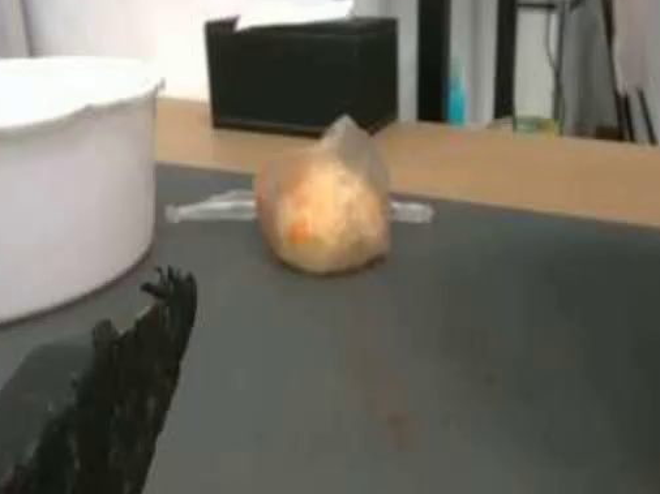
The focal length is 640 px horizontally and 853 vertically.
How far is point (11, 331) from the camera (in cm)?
38.5
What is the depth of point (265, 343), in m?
0.374
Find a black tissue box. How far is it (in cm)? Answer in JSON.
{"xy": [279, 78], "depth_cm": 73.4}
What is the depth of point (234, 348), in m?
0.369
